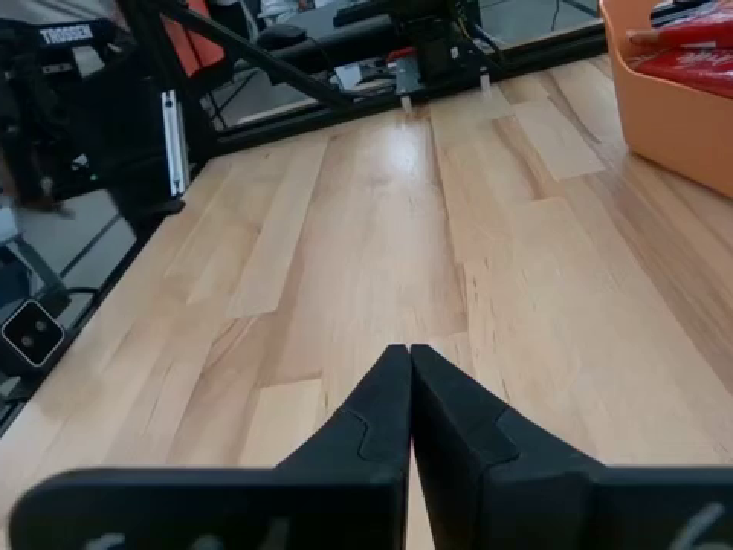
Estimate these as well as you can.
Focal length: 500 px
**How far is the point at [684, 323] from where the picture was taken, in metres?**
About 0.266m.

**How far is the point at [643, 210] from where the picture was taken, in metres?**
About 0.356m.

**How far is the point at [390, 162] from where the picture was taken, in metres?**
About 0.551m.

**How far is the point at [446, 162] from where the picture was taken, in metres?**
About 0.511m.

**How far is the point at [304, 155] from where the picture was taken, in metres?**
About 0.651m.

